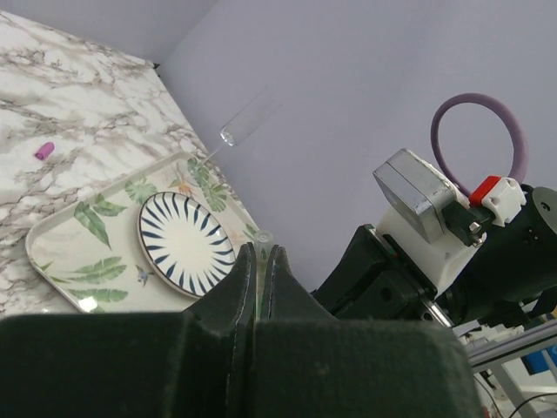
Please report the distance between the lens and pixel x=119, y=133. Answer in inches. around 24.5 in
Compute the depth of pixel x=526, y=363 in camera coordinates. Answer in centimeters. around 323.8 cm
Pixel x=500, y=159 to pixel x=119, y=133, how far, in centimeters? around 75.8 cm
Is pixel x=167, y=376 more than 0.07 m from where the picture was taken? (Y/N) N
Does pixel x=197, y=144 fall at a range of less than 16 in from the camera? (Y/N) N
